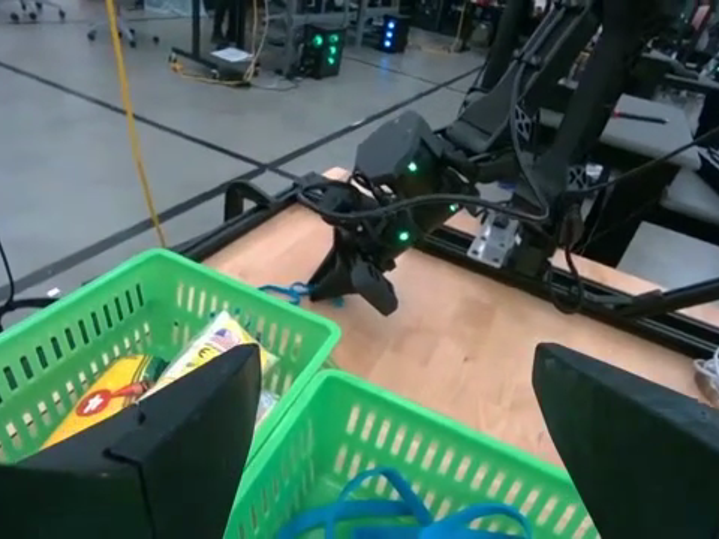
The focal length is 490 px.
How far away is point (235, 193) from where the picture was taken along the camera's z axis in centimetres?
71.5

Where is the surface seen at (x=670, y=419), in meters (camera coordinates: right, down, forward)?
(0.044, 0.021, 0.068)

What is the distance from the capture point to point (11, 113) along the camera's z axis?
286.7 centimetres

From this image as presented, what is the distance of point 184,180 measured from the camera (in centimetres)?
259.2

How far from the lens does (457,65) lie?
5809 mm

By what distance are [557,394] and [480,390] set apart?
0.425 metres

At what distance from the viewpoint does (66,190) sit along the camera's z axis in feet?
7.501

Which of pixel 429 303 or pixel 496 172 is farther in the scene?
pixel 429 303

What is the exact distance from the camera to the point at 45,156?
252.3cm

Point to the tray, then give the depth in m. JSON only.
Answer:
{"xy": [171, 300], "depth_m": 0.256}

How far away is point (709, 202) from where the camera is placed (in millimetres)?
942

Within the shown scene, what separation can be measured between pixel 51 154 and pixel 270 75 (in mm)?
2434

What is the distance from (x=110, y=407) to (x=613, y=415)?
0.621 ft

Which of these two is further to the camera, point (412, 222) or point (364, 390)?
point (412, 222)

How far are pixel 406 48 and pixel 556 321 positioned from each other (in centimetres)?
627.7

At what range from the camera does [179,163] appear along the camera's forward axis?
2.731 meters

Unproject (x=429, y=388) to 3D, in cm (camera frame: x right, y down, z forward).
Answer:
(7.0, 12.0, 48.7)

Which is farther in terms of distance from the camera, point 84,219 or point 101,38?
point 101,38
